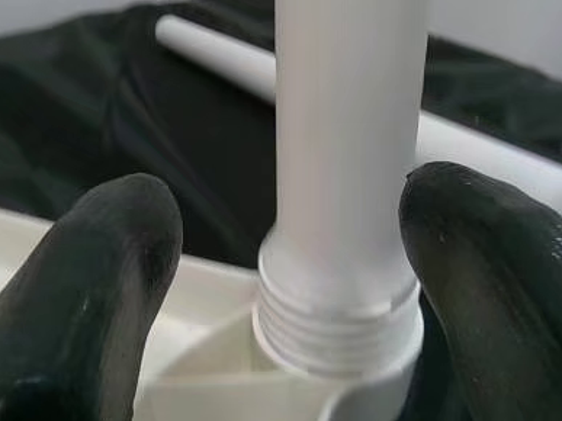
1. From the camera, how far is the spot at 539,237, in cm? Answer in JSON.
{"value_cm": 7}
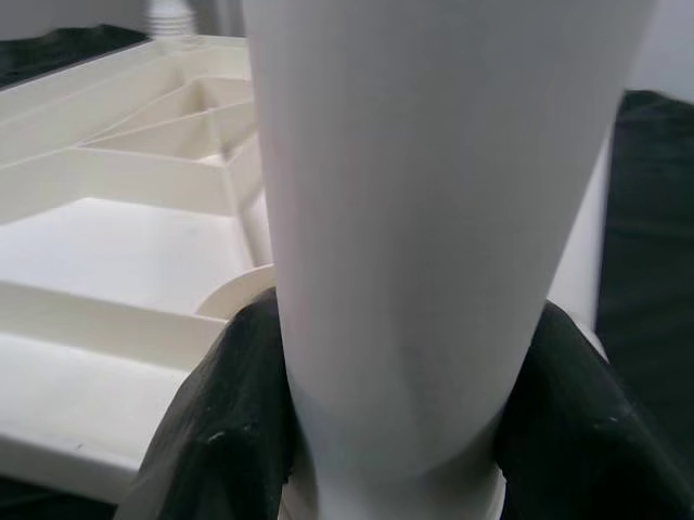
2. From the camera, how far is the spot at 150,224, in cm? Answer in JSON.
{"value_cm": 23}
